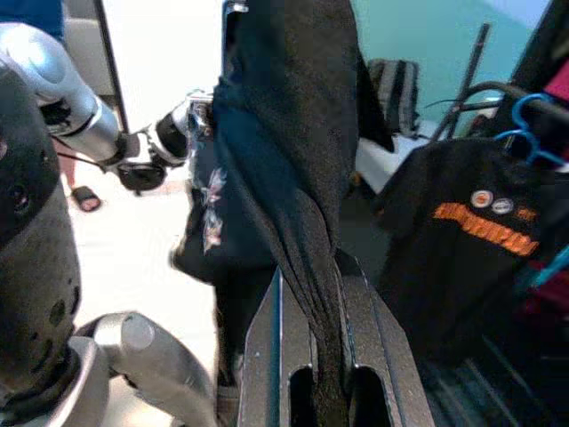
Verify: the point at (14, 385) has smaller depth from the camera than the point at (452, 201).
[a] Yes
[b] No
[a] Yes
Between the point at (173, 148) and the pinched cloth at (316, 223), which is at greater depth?
[a] the pinched cloth at (316, 223)
[b] the point at (173, 148)
[b] the point at (173, 148)
Pick the farther one: the point at (476, 196) or the point at (31, 371).
[a] the point at (476, 196)
[b] the point at (31, 371)
[a] the point at (476, 196)
whats closer to the camera the point at (492, 241) or the point at (283, 89)
[a] the point at (283, 89)
[b] the point at (492, 241)
[a] the point at (283, 89)
Taking depth into account, what's the distance between the point at (492, 241) and the pinched cloth at (316, 223)?
[a] 0.300 metres
[b] 0.654 metres
[c] 0.443 metres
[d] 0.964 metres
[b] 0.654 metres
The point at (476, 196) is how far from the point at (14, 385)?
[a] 0.437 metres
[b] 0.288 metres
[c] 0.190 metres
[d] 0.663 metres
[d] 0.663 metres
